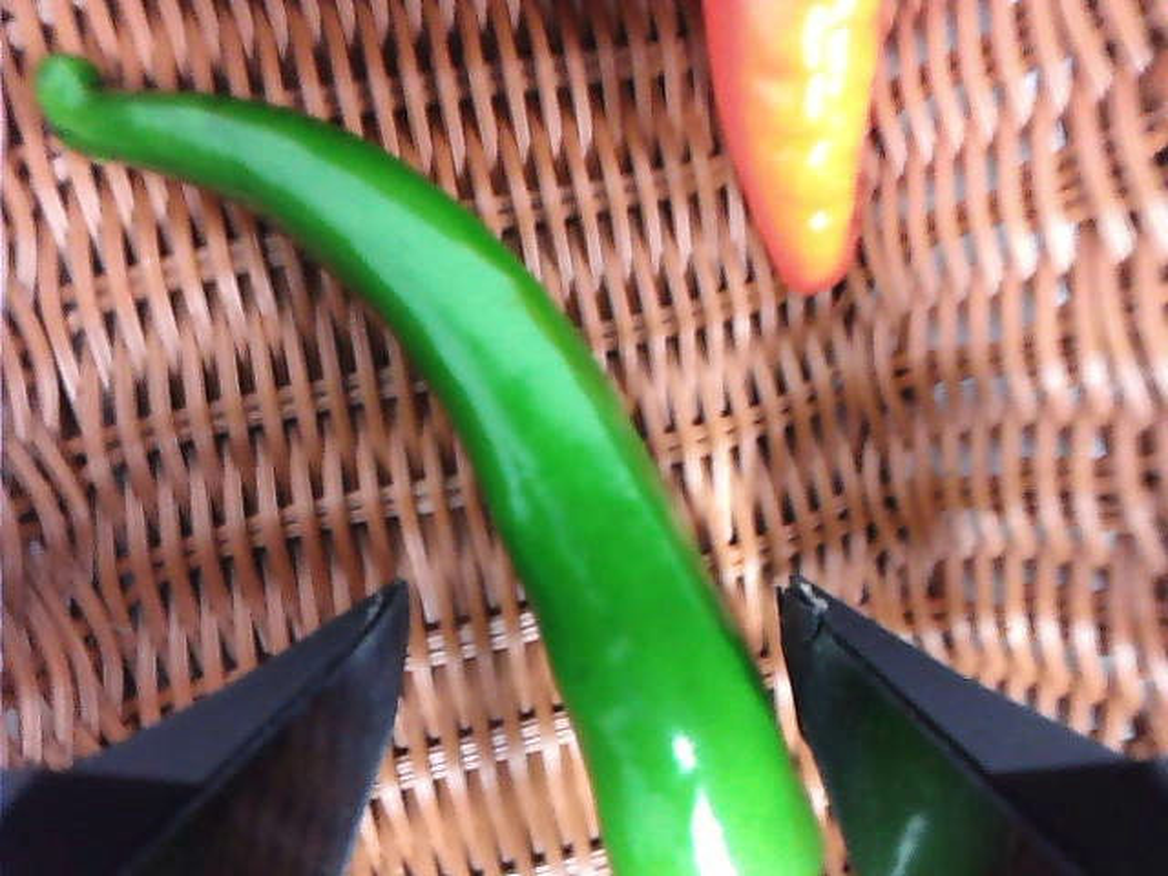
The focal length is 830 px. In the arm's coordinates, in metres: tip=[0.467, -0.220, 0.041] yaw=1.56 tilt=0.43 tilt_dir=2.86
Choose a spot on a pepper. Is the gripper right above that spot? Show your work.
Pepper: at (550, 475)
Going straight down, the gripper lands at: (597, 606)
Offset right in the image ≈ -0.008 m
Offset up in the image ≈ 0.021 m
Image right, in the arm's axes = (cos(yaw), sin(yaw)) = (cos(1.56), sin(1.56)) = (0.011, 1.000)
Image up, in the arm's axes = (-sin(yaw), cos(yaw)) = (-1.000, 0.011)
Move = offset right × image right + offset up × image up = -0.008 × (0.011, 1.000) + 0.021 × (-1.000, 0.011) = (-0.021, -0.008) m
Goal = tip + move = (0.467, -0.220) + (-0.021, -0.008) = (0.446, -0.228) m
Length of the move = √((-0.021)² + (-0.008)²) = 0.022 m
Lined up (within 0.02 m)? 0.022 ≥ 0.02, so no
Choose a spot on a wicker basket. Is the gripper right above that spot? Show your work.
Wicker basket: at (1022, 458)
Going straight down, the gripper lands at: (597, 606)
Offset right in the image ≈ 0.066 m
Offset up in the image ≈ 0.023 m
Image right, in the arm's axes = (cos(yaw), sin(yaw)) = (cos(1.56), sin(1.56)) = (0.011, 1.000)
Image up, in the arm's axes = (-sin(yaw), cos(yaw)) = (-1.000, 0.011)
Move = offset right × image right + offset up × image up = 0.066 × (0.011, 1.000) + 0.023 × (-1.000, 0.011) = (-0.022, 0.066) m
Goal = tip + move = (0.467, -0.220) + (-0.022, 0.066) = (0.445, -0.154) m
Length of the move = √((-0.022)² + 0.066²) = 0.070 m
Lined up (within 0.02 m)? 0.070 ≥ 0.02, so no
